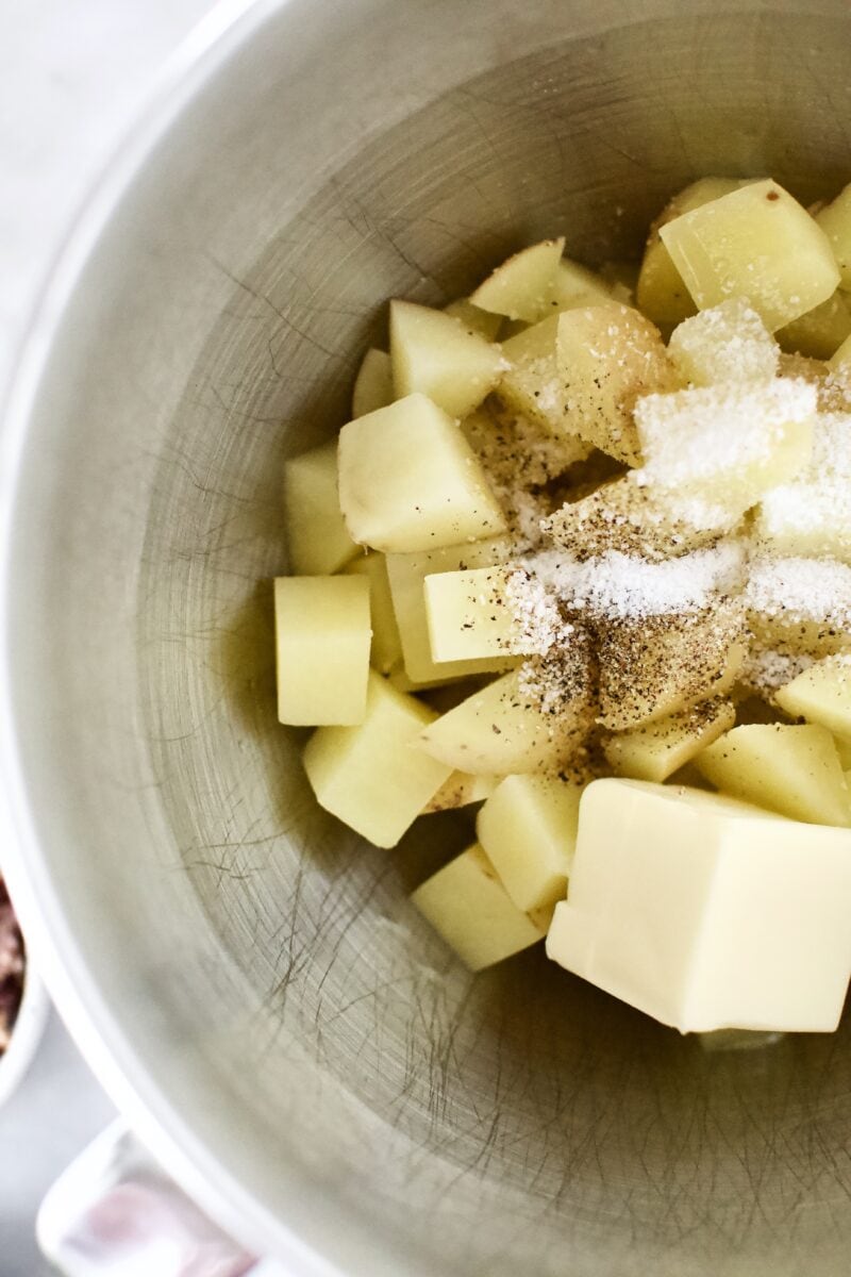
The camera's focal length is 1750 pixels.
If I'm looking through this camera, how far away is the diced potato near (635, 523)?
0.300 m.
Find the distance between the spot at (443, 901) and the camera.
0.325 m.
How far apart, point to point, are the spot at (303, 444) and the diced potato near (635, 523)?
0.064 m.
